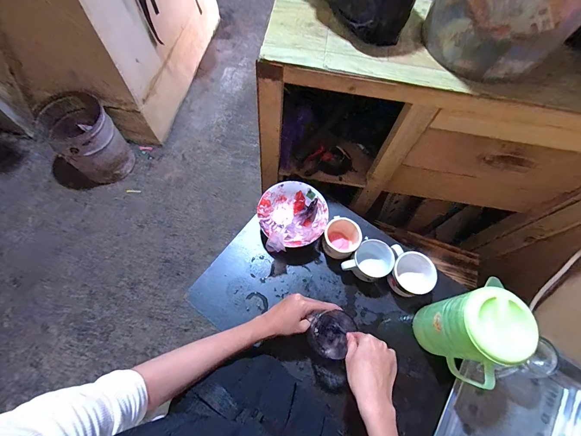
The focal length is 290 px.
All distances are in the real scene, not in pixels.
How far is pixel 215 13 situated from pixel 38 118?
4.622 feet

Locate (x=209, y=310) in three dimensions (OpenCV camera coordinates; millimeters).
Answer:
(-168, 190, 601)

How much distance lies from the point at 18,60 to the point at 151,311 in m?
1.490

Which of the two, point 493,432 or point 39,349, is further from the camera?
point 39,349

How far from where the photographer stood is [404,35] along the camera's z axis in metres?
0.552

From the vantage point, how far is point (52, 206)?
56.64 inches

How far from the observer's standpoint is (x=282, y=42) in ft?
1.697

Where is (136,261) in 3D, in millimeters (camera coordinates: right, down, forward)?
(-721, 203, 1359)

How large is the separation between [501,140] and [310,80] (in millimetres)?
409

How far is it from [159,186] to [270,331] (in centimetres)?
126.4

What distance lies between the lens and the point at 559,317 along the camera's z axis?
0.705 m

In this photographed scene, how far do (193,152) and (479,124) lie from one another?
1380 mm

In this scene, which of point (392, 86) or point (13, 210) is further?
point (13, 210)

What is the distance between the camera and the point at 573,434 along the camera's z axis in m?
0.552

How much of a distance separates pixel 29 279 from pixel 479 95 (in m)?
1.812

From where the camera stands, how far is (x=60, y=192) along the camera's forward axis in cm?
143.7

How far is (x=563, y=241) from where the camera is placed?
0.744 metres

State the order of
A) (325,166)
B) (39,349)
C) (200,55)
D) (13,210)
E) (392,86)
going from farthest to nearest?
(200,55) → (13,210) → (39,349) → (325,166) → (392,86)

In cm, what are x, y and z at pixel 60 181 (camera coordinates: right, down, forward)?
(-113.6, -18.2, 143.9)

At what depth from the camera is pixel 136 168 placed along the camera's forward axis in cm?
157.5

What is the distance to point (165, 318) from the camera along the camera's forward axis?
4.182ft

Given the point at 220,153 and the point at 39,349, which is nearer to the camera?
the point at 39,349

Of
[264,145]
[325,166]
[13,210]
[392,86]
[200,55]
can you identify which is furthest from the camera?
[200,55]
